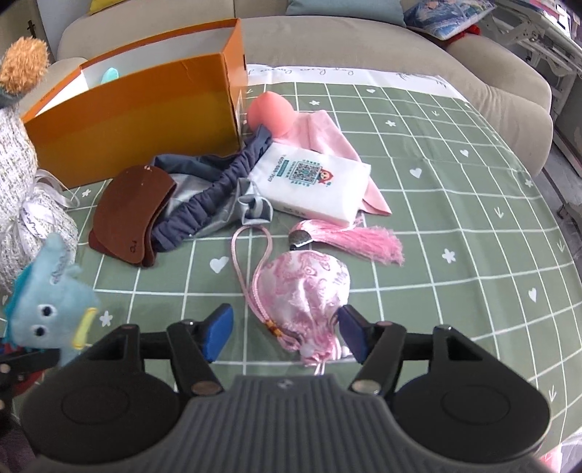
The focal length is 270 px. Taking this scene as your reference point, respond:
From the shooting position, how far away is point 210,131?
234 mm

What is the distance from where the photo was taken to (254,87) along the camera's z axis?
361 millimetres

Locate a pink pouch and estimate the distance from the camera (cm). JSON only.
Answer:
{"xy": [306, 291], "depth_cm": 15.1}

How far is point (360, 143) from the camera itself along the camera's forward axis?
0.276 m

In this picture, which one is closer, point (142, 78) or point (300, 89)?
point (142, 78)

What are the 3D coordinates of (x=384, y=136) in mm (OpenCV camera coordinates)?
(112, -125, 283)

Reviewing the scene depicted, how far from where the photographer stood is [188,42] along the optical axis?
30.1cm

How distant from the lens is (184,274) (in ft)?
0.643

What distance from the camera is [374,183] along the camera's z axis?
0.790 ft

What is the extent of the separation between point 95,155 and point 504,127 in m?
0.849

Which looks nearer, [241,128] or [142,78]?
[142,78]

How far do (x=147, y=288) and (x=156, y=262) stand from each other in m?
0.023

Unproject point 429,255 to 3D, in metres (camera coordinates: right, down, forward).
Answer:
(0.114, 0.008, 0.198)

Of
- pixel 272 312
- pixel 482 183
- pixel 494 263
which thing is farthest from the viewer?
pixel 482 183

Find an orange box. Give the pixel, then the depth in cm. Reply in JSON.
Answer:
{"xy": [138, 124], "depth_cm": 21.1}

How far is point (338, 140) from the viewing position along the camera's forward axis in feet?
0.869

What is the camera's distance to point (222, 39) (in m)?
0.306

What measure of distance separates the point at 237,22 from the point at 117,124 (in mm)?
206

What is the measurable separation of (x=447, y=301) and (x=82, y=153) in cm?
37.5
